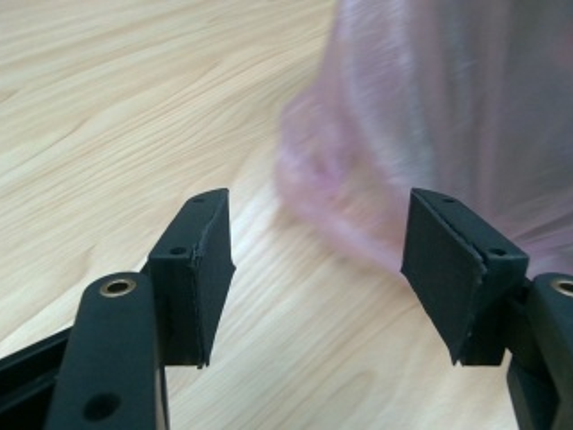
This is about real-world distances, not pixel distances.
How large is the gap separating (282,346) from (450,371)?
0.234ft

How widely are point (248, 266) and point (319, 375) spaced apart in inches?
2.37

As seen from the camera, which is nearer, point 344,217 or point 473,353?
point 473,353

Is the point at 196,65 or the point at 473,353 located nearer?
the point at 473,353

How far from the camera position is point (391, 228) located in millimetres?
210

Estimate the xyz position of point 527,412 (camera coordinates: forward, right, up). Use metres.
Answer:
(0.064, 0.040, -0.033)

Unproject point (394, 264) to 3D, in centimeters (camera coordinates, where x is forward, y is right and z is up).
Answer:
(19.5, 5.4, -2.5)

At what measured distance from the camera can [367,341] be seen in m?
0.17

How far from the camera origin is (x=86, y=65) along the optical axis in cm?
29.4

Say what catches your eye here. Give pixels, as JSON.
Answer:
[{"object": "bag", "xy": [489, 135]}]

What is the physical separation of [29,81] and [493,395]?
340 millimetres

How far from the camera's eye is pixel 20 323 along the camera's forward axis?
0.16 m

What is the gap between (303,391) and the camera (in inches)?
6.06

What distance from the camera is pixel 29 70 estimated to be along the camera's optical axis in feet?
0.94

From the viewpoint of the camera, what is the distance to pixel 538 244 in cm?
20.9

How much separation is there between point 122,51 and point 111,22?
2.13 inches

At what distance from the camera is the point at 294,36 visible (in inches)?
13.52

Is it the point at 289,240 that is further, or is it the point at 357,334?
the point at 289,240
